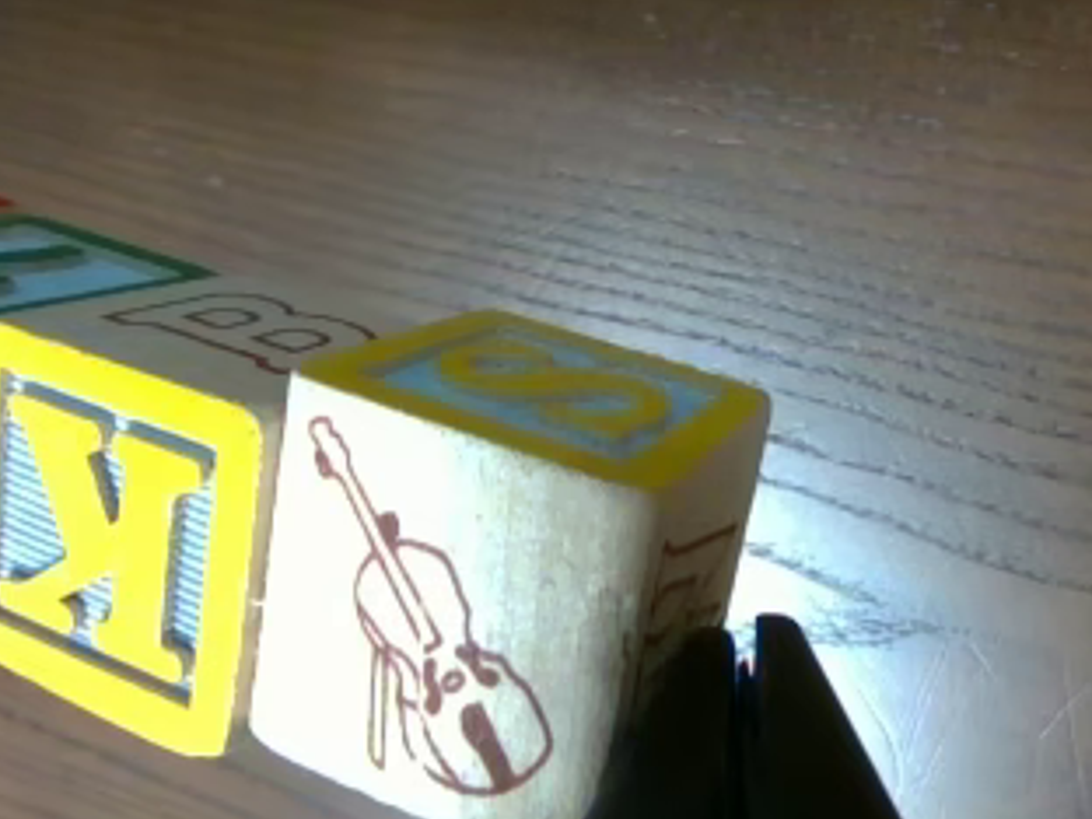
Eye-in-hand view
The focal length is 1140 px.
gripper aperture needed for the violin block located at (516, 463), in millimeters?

32 mm

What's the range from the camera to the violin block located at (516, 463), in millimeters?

80 mm

